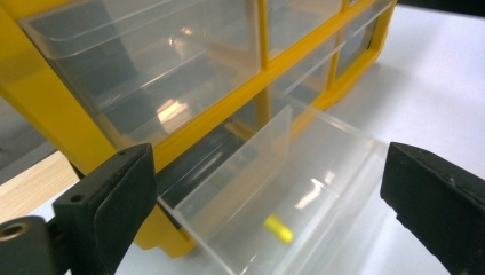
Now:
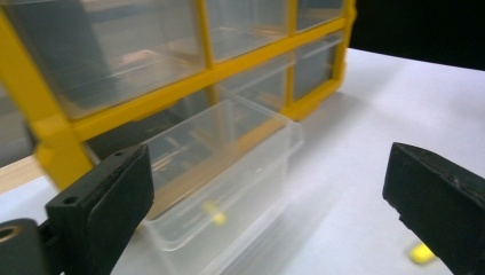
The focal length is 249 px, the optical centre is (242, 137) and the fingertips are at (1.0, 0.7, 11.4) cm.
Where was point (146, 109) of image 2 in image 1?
[205, 130]
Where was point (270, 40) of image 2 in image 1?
[323, 20]
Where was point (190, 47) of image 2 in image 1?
[240, 42]
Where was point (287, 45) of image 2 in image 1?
[339, 22]
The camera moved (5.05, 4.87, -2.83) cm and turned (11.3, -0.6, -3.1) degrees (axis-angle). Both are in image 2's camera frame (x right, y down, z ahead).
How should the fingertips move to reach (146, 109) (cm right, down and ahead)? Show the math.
In image 1: (205, 130)
Lens distortion: small
Corrected for the turn = (205, 130) rotated by (-11.3, 0.6, 3.1) degrees = (206, 178)
Parallax in y = 178 - 109 = 69 px
Pixels from centre = 178 - 137 = 41 px
Depth = (focal length * move down - pixels from centre * move ahead) / parallax = (249 * 4.87 - 41 * (-2.83)) / 69 = (1212.63 - (-116.03)) / 69 = 1328.66 / 69 = 19.3 cm
Right of the camera = (x - centre x) * depth / focal length = (146 - 242) * 19.3 / 249 = -7.4 cm
Down from the camera = (y - centre y) * depth / focal length = (109 - 137) * 19.3 / 249 = -2.2 cm
Offset = (right, down, depth) - fingertips = (-7.4, -2.2, 19.3) - (1.0, 0.7, 11.4) = (-8.4, -2.9, 7.9) cm
Between the fingers? no
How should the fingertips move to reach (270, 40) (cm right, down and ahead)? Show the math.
In image 1: (323, 20)
Lens distortion: small
Corrected for the turn = (323, 20) rotated by (-11.3, 0.6, 3.1) degrees = (325, 79)
Parallax in x = 325 - 270 = 55 px
Pixels from centre = 325 - 242 = 83 px
Depth = (focal length * move right - pixels from centre * move ahead) / parallax = (249 * 5.05 - 83 * (-2.83)) / 55 = (1257.45 - (-234.89)) / 55 = 1492.34 / 55 = 27.1 cm
Right of the camera = (x - centre x) * depth / focal length = (270 - 242) * 27.1 / 249 = 3.0 cm
Down from the camera = (y - centre y) * depth / focal length = (40 - 137) * 27.1 / 249 = -10.6 cm
Offset = (right, down, depth) - fingertips = (3.0, -10.6, 27.1) - (1.0, 0.7, 11.4) = (2.0, -11.3, 15.7) cm
Between the fingers? no
